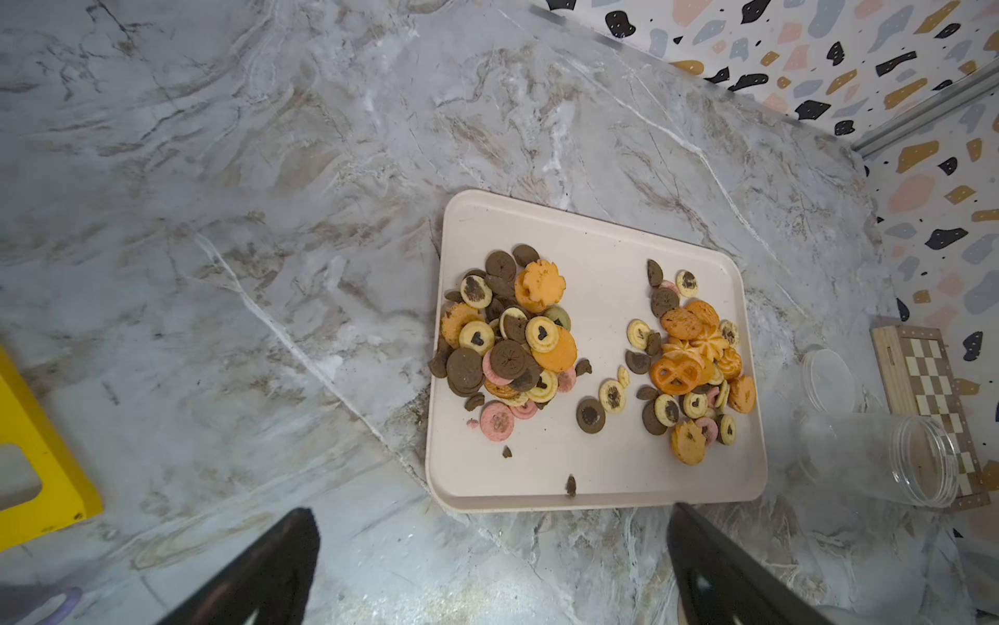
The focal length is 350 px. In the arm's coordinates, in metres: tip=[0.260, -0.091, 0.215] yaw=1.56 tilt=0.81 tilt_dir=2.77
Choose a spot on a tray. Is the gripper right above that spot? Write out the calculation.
Tray: at (622, 463)
Where the gripper would land: (405, 462)
Offset right in the image ≈ 0.207 m
Offset up in the image ≈ -0.008 m
Image right, in the arm's axes = (cos(yaw), sin(yaw)) = (cos(1.56), sin(1.56)) = (0.011, 1.000)
Image up, in the arm's axes = (-sin(yaw), cos(yaw)) = (-1.000, 0.011)
Move = offset right · image right + offset up · image up = 0.207 · (0.011, 1.000) + (-0.008) · (-1.000, 0.011) = (0.010, 0.207) m
Target = tip + move = (0.260, -0.091) + (0.010, 0.207) = (0.270, 0.116) m
Distance to move = √(0.010² + 0.207²) = 0.207 m
Lined up (within 0.02 m)? 0.207 ≥ 0.02, so no
